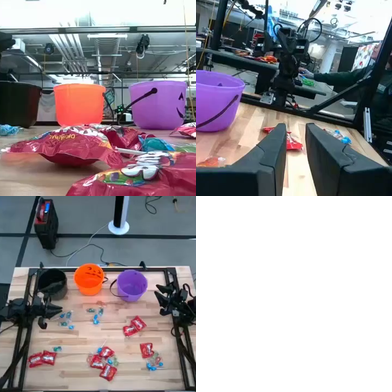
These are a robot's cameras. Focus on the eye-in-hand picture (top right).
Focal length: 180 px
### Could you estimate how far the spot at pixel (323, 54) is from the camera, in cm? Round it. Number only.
463

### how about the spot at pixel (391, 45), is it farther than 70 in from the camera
No.

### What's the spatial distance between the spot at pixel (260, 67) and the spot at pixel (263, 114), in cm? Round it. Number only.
46

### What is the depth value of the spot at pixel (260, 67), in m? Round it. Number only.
1.06

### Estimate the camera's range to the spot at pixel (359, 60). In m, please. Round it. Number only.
3.03

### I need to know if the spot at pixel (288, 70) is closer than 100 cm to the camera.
Yes.

